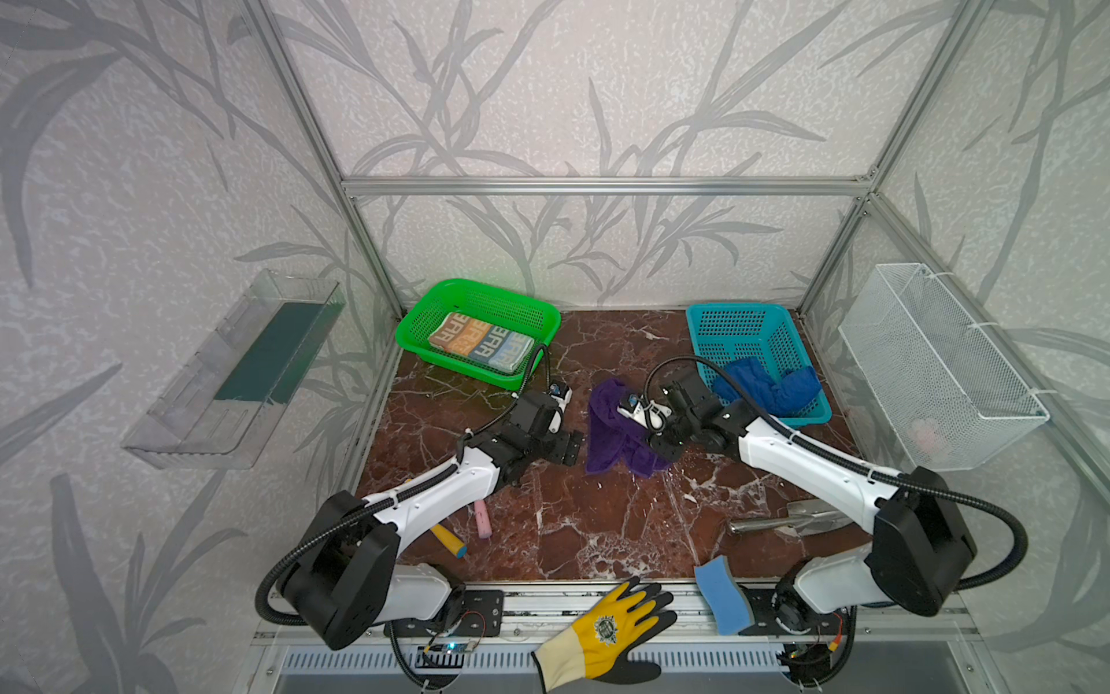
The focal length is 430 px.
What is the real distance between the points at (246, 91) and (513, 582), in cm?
98.2
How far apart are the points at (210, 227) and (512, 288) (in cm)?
67.8
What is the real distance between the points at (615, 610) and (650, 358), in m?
0.596
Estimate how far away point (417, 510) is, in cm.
48.0
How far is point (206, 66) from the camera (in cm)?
65.0
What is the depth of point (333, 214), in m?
0.969
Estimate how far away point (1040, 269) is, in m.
0.639
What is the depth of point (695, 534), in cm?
84.7
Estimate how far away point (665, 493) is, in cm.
89.7
